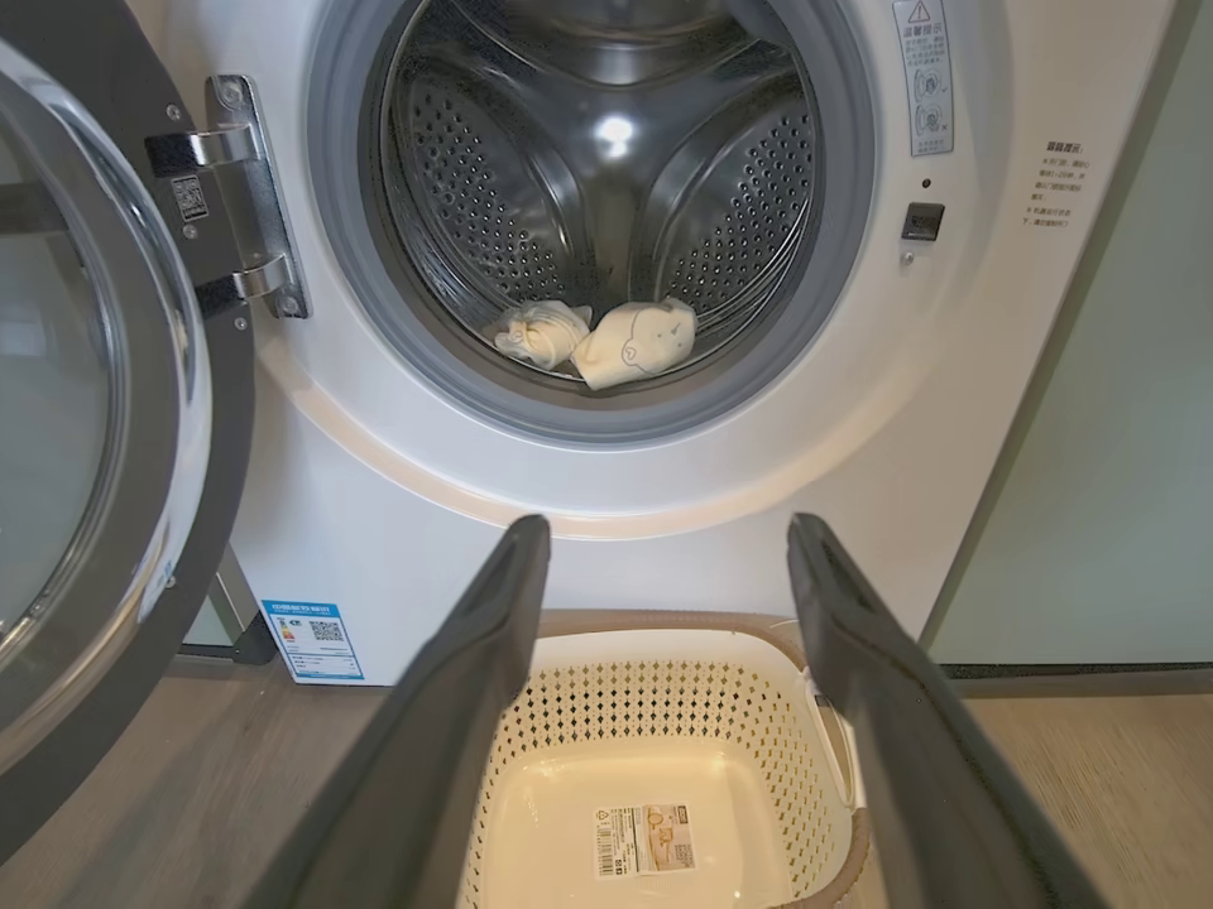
**Question:** if the fingers only open to 0.1 m, is the smaller pale cloth at x=641, y=342 too wide for them? (Y/N)
**Answer:** N

**Question:** Compared to the small black latch, does the basket at x=669, y=790 lie to the left or the right in this wrist-camera image?
**Answer:** Left

**Question:** As seen in the frame, should the basket at x=669, y=790 be carried up or down to reach the small black latch?
**Answer:** Up

**Question:** in this photo, which way does the warning sticker have to slide to end up at the small black latch: right or left?
**Answer:** Right

